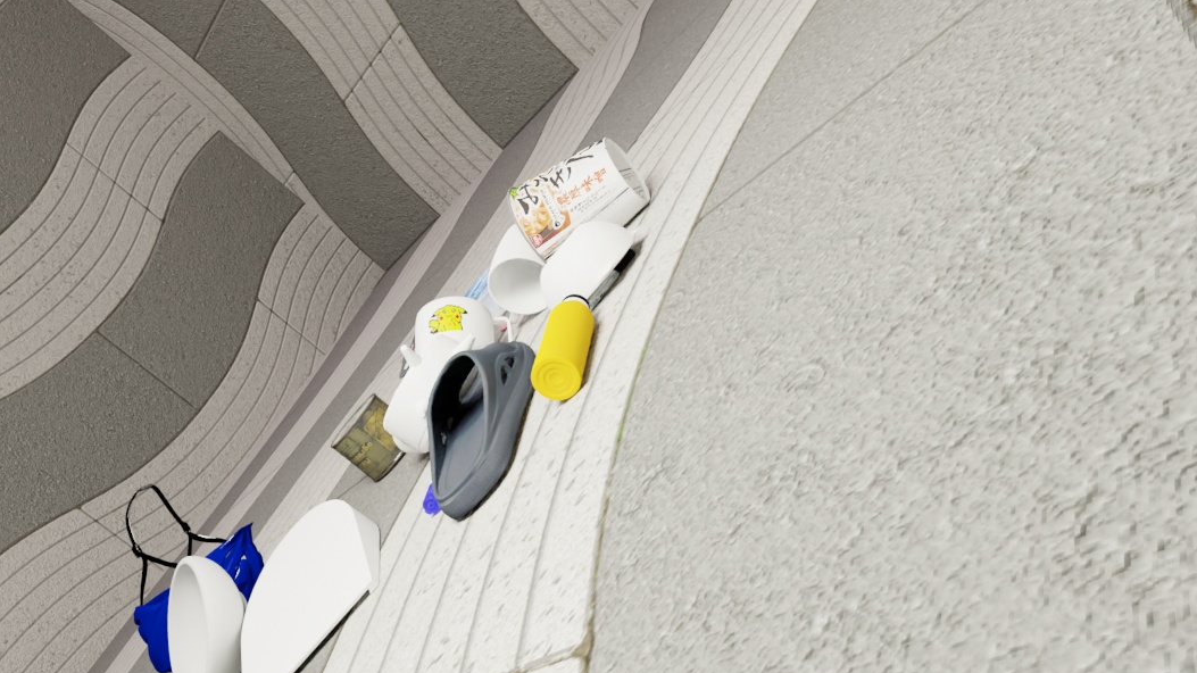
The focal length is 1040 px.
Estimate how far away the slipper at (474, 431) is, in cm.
99.5
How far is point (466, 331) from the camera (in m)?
1.20
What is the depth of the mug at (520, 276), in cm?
124.0
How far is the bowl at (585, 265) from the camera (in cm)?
106.1
